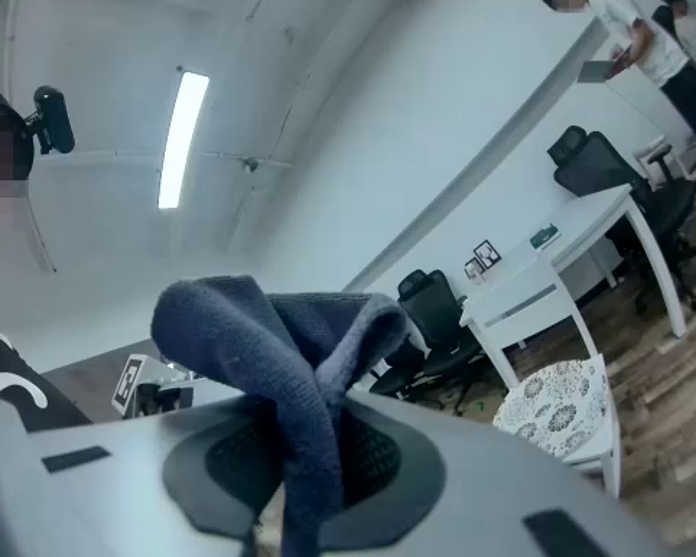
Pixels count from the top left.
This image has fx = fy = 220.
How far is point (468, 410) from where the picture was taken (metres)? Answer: 1.442
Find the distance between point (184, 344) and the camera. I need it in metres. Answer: 0.068
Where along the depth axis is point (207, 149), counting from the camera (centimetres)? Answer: 173.2
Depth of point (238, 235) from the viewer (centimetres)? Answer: 290.4
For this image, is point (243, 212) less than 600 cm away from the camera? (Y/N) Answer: Y.
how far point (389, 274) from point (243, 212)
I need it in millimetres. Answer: 2021
